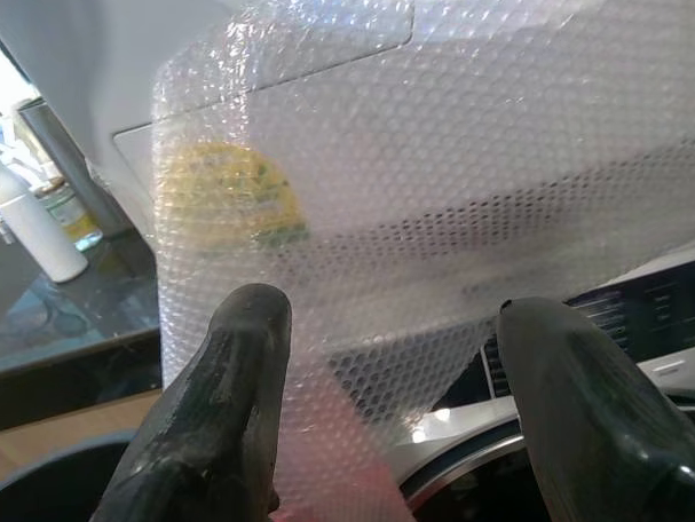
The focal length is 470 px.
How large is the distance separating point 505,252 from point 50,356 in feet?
1.711

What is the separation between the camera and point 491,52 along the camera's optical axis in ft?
0.759

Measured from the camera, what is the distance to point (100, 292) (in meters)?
0.629

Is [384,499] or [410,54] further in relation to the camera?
[384,499]

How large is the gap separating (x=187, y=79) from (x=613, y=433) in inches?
9.61

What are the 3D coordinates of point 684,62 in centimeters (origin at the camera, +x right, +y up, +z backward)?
(18.0, 10.6, -24.1)

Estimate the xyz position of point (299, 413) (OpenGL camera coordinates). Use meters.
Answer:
(-0.034, -0.108, -0.322)

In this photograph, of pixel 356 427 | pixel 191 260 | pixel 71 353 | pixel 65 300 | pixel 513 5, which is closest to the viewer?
pixel 513 5

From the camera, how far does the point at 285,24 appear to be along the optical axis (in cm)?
22.6

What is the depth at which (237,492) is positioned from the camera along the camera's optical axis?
2.37 inches

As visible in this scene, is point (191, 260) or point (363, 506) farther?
point (363, 506)

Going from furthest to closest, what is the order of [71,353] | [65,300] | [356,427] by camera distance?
[65,300]
[71,353]
[356,427]

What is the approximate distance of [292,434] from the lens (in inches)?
12.77

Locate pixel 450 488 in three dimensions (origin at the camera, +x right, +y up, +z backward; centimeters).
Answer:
(10.4, -23.0, -45.9)

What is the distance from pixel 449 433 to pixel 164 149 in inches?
13.24

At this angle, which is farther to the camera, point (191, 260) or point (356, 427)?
point (356, 427)

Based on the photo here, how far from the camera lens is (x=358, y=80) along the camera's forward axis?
0.777ft

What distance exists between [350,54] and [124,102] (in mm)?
126

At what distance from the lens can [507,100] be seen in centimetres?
24.4

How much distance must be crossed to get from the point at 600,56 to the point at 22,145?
0.898 metres

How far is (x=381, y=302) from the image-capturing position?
330 millimetres

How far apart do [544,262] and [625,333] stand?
0.431 feet

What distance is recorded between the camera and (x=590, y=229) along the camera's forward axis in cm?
31.2
